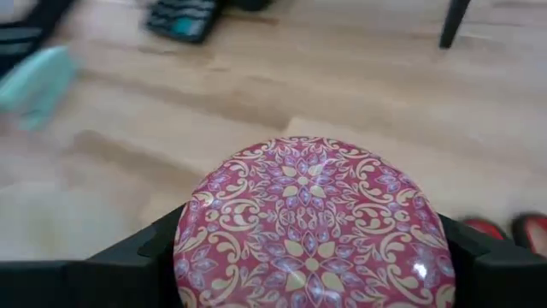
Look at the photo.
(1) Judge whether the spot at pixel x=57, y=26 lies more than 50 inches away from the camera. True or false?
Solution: false
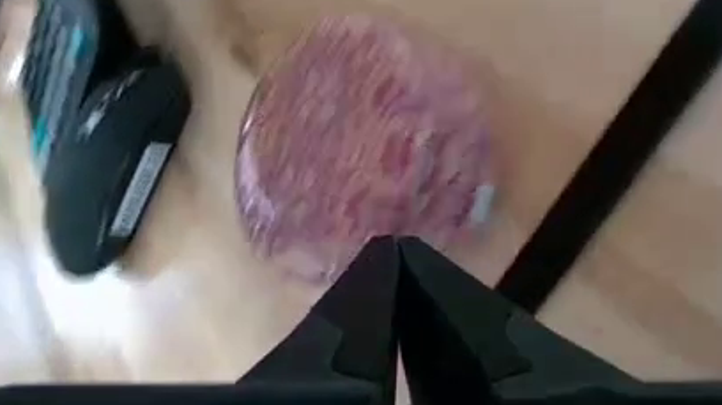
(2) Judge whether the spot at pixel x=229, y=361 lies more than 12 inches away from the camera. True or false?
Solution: false
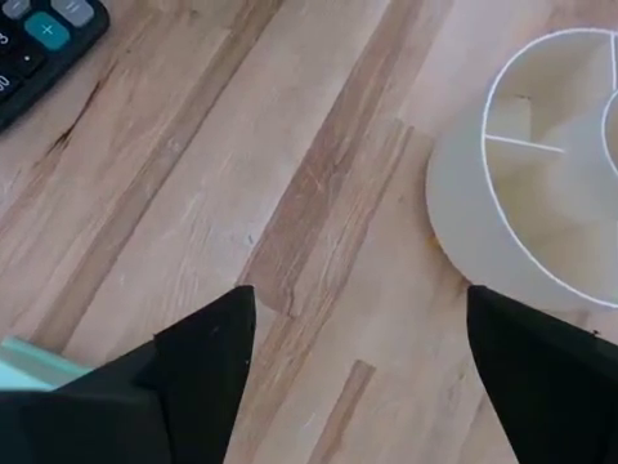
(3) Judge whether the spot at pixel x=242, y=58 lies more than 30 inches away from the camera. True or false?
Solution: false
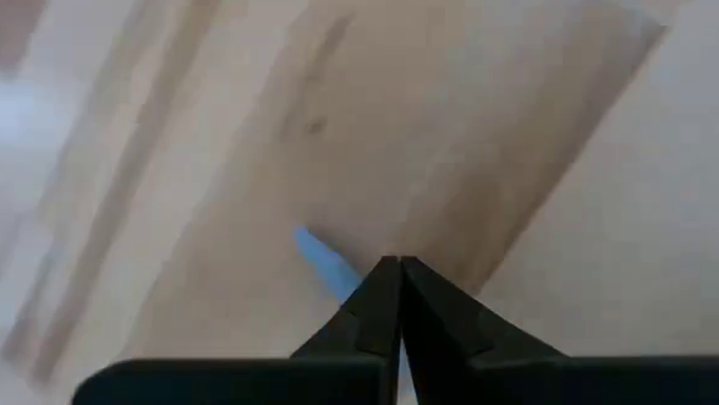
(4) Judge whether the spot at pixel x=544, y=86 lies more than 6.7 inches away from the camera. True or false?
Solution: false
